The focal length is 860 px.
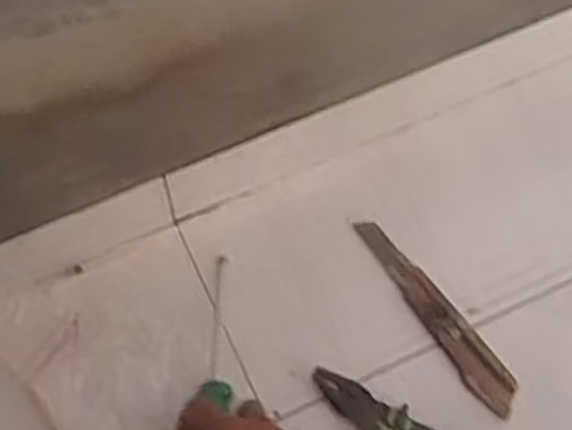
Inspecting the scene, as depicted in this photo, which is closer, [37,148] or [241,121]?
[37,148]

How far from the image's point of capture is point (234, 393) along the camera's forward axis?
2.308ft

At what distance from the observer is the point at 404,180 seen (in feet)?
2.572

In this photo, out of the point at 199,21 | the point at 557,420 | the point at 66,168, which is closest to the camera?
the point at 199,21

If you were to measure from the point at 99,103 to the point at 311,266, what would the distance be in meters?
0.289

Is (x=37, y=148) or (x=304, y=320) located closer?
(x=37, y=148)

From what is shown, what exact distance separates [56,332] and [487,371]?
358 mm

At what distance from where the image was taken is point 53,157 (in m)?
0.567

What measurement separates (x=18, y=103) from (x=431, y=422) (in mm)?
426

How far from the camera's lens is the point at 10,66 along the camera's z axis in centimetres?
46.1

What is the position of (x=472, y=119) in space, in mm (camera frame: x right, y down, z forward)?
(171, -89, 814)

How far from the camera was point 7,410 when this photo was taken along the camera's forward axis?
694 mm

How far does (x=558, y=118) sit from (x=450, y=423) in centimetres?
30.4

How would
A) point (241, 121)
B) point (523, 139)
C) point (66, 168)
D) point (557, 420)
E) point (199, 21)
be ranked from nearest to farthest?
point (199, 21) → point (66, 168) → point (241, 121) → point (557, 420) → point (523, 139)

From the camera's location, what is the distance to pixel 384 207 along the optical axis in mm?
776

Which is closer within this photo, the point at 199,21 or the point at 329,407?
the point at 199,21

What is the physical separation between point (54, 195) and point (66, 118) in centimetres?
9.5

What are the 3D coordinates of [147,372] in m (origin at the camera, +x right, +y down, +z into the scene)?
(-0.115, 0.130, 0.707)

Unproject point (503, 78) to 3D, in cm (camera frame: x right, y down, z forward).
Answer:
(20.3, -13.0, 83.0)

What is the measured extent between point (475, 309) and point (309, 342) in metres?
0.143

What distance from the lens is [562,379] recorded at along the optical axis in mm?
739

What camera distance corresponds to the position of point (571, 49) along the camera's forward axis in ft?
2.727

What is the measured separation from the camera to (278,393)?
0.715 m
